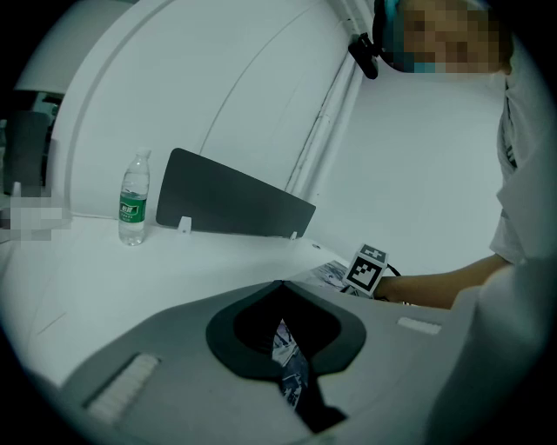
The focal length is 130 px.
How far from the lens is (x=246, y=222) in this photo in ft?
1.78

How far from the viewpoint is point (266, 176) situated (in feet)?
2.20

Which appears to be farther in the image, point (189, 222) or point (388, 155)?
point (388, 155)

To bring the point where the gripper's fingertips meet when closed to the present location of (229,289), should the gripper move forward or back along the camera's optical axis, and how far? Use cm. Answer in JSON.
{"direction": "forward", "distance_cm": 15.3}

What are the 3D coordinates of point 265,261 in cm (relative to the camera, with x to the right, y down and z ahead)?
(-5.3, 15.0, 45.4)

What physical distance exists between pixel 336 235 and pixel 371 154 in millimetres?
668

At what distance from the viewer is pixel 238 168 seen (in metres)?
0.55

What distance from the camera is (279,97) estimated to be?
50.6 centimetres

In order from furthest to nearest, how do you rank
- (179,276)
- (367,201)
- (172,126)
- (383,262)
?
(367,201)
(172,126)
(179,276)
(383,262)

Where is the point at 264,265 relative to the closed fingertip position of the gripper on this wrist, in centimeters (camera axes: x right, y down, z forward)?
(-6.4, 10.1, 31.2)

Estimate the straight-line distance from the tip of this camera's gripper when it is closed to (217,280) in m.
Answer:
0.24

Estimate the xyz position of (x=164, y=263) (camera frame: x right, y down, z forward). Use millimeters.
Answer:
(-264, 102, 233)

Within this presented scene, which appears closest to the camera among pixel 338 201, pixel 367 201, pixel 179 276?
pixel 179 276

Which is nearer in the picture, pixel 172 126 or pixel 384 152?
pixel 172 126

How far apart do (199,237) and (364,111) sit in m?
1.43

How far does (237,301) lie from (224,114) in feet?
1.96

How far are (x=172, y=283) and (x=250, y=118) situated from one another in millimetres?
633

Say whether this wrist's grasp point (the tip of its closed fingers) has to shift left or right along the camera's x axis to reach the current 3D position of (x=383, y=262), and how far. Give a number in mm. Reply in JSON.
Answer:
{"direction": "right", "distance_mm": 179}

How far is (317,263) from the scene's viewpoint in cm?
61.4

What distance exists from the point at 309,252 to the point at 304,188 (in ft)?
1.49

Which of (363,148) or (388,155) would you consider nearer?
(388,155)

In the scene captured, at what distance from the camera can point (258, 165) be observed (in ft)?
2.00

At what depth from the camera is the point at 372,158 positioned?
2.588 ft

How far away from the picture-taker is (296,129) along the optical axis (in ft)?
2.16

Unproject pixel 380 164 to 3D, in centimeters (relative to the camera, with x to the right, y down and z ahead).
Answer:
(70.5, -38.7, 75.4)

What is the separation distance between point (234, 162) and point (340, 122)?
0.88 metres

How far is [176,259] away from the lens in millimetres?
265
